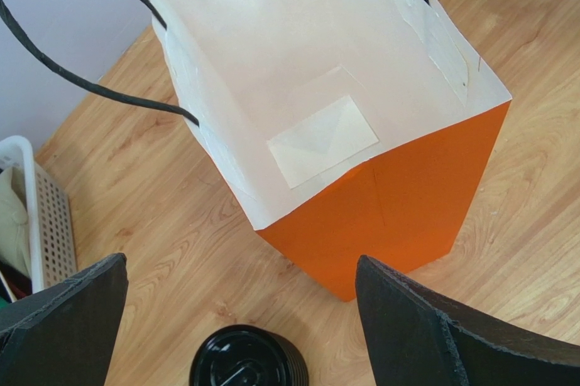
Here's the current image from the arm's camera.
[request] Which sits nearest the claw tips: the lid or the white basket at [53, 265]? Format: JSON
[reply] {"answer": "lid"}
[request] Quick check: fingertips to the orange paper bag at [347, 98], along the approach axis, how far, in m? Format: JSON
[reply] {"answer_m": 0.322}
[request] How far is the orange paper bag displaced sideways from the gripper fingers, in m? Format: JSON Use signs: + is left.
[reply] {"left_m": -0.117}
